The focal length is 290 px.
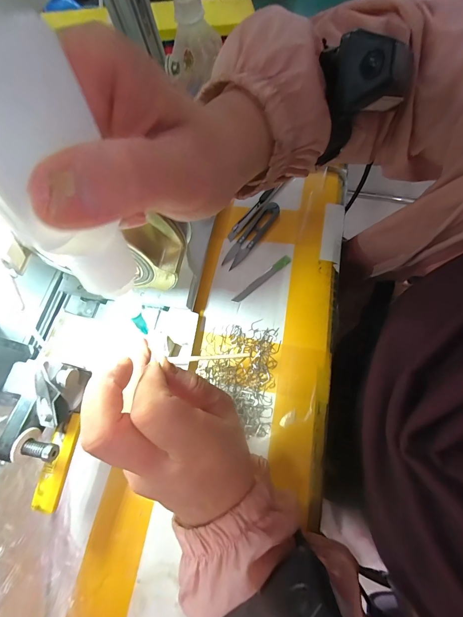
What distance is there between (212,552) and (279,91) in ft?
0.82

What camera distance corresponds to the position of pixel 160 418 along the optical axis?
0.422 feet

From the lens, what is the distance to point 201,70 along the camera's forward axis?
322mm

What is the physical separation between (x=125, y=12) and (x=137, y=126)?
0.791 feet

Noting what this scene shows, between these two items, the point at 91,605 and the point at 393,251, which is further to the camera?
the point at 393,251

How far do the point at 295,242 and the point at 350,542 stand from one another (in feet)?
1.31

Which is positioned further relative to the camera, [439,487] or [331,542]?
[331,542]

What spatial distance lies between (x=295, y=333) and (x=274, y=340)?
0.075 feet

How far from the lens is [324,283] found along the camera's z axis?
319 mm

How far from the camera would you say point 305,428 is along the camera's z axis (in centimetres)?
27.3

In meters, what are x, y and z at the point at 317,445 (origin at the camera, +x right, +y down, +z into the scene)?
(0.078, 0.123, 0.269)

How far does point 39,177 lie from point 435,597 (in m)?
0.26

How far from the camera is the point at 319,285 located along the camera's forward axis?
319 mm

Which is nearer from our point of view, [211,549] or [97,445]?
[97,445]

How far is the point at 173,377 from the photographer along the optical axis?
163mm

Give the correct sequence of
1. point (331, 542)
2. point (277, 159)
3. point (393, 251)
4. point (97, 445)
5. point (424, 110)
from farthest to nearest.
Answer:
point (393, 251)
point (331, 542)
point (424, 110)
point (277, 159)
point (97, 445)

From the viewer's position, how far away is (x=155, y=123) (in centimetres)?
9.4

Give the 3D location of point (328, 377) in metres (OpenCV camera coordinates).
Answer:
(0.096, 0.067, 0.288)

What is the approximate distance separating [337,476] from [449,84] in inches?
16.60

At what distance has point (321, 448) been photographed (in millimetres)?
269

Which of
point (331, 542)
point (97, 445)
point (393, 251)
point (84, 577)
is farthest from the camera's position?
point (393, 251)

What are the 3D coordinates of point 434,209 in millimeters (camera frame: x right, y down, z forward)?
(168, -82, 231)

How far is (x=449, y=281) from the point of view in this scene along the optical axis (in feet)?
0.70
